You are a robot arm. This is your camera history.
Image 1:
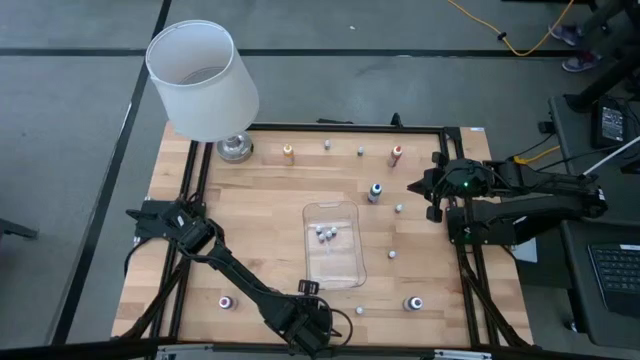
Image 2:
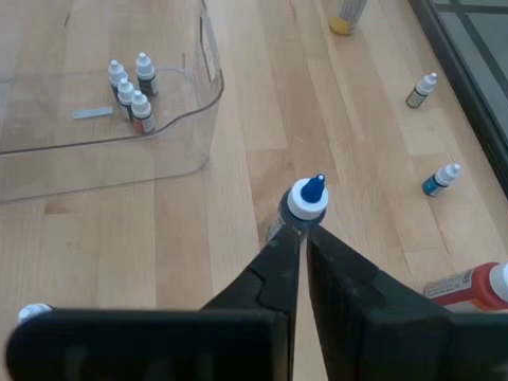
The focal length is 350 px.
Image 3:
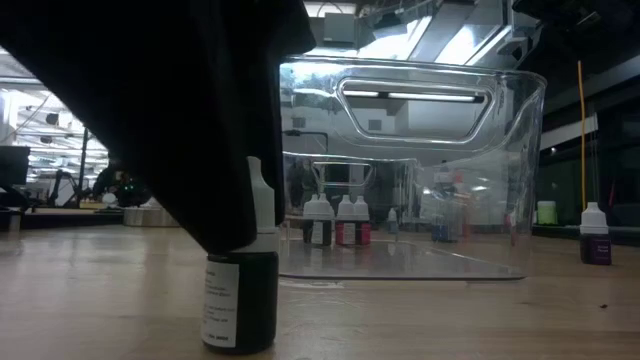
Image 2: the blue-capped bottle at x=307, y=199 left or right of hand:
right
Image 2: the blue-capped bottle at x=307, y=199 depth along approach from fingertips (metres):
0.12
